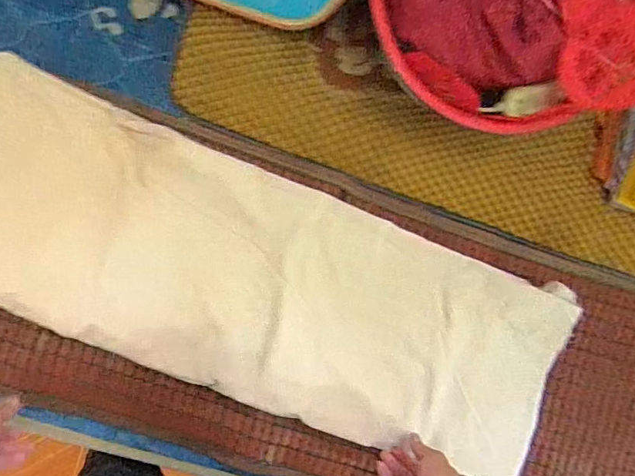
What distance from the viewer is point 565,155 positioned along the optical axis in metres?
0.81

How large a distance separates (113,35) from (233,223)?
34.4 cm

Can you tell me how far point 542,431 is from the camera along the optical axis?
0.76 meters

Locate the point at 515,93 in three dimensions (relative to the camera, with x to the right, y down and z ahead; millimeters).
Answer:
(259, -188, 658)

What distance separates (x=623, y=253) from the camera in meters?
0.81

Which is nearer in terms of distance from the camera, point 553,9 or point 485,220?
point 553,9

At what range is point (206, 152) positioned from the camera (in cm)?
63.7

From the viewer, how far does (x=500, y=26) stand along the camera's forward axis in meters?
0.63

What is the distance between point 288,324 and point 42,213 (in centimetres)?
38.7

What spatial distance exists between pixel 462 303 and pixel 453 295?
2.1 cm

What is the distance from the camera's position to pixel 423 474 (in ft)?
1.95

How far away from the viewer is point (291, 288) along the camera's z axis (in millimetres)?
662

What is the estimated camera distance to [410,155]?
749 mm

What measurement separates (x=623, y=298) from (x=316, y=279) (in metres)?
0.54

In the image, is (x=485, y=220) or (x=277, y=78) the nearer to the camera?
(x=277, y=78)

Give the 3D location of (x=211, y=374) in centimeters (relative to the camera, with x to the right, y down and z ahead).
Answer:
(-16.0, 20.6, 63.4)

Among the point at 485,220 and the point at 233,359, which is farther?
the point at 485,220

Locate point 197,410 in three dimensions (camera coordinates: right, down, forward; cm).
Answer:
(-18.4, 26.5, 63.8)

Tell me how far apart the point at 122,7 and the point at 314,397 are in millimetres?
662

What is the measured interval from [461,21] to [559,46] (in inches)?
4.84

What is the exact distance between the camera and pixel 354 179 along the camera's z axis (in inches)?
28.83
